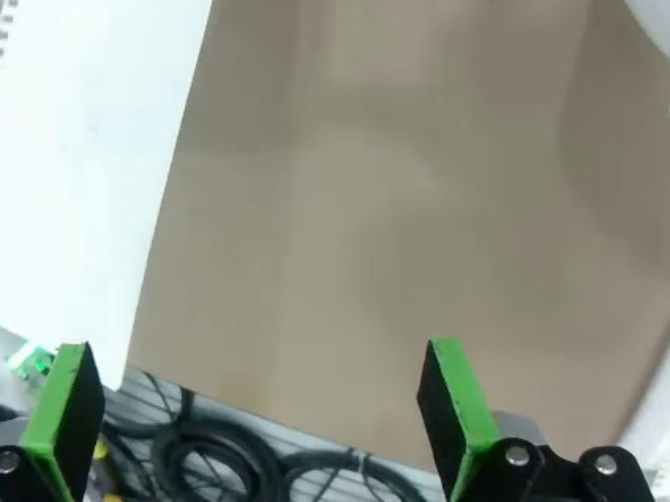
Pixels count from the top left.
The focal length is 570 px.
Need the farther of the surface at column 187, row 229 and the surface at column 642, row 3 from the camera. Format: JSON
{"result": "surface at column 187, row 229"}

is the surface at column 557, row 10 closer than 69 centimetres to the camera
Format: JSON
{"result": true}

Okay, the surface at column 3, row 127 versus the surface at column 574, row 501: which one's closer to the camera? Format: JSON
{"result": "surface at column 574, row 501"}

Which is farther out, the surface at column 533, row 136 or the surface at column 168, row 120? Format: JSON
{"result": "surface at column 533, row 136"}

